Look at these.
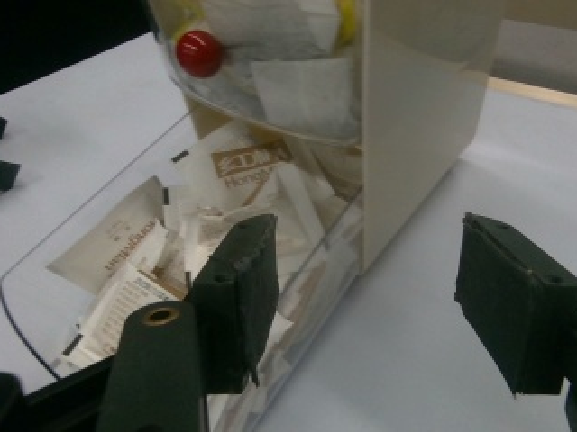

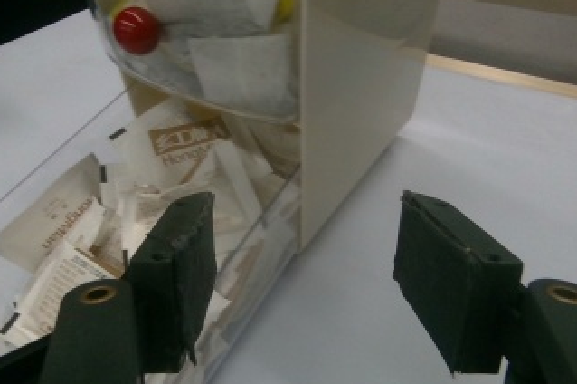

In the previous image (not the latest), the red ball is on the left.
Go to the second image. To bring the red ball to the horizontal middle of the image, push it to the right.
